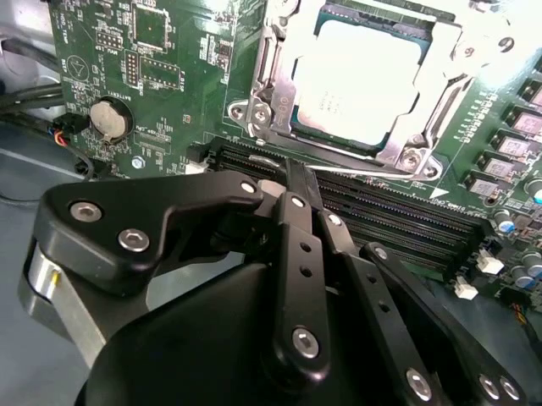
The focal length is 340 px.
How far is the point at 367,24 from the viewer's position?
0.405ft

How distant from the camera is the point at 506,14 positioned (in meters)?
0.116

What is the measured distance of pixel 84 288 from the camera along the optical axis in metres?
0.069

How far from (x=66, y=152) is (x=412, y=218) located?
0.210 meters

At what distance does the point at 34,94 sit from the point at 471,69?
8.80 inches

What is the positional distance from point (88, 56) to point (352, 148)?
13.6 centimetres

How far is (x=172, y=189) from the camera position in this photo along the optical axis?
9.5 centimetres

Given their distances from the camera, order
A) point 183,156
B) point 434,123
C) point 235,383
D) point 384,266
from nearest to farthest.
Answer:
point 235,383 → point 384,266 → point 434,123 → point 183,156

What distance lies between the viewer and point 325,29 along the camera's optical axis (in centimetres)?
12.6

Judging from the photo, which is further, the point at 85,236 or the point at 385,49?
the point at 385,49

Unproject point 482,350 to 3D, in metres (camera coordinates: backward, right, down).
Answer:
(-0.090, 0.057, 0.041)

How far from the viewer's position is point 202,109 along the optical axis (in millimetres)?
165

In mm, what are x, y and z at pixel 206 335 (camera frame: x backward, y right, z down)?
(-66, -13, 27)

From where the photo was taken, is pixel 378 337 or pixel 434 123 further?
pixel 434 123

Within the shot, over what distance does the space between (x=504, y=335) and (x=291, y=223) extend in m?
0.145

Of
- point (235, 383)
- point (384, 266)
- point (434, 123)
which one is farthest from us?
point (434, 123)

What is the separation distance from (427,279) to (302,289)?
0.140 meters

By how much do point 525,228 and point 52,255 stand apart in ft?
0.629

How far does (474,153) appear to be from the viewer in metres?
0.146

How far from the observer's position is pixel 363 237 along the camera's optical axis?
18.3 cm

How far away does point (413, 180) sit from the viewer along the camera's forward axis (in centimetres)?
15.9

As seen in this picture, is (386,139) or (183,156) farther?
(183,156)

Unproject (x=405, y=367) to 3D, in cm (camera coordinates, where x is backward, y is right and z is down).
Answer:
(-6.9, 2.8, 3.5)
